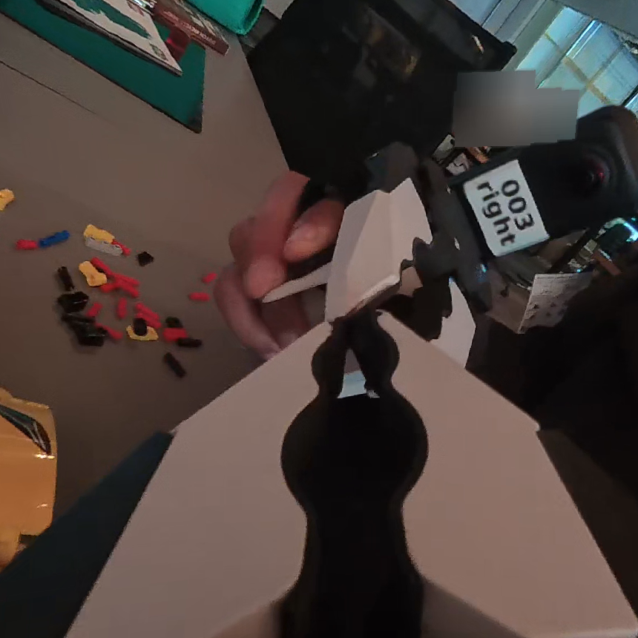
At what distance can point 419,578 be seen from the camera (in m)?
0.068

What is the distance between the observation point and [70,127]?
51.9 centimetres

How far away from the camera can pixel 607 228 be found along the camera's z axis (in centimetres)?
423.1

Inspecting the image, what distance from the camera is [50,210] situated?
1.332 ft

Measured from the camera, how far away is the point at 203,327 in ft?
1.324

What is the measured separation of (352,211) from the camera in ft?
0.650

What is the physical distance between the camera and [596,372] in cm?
35.0

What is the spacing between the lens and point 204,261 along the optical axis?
47.8 centimetres
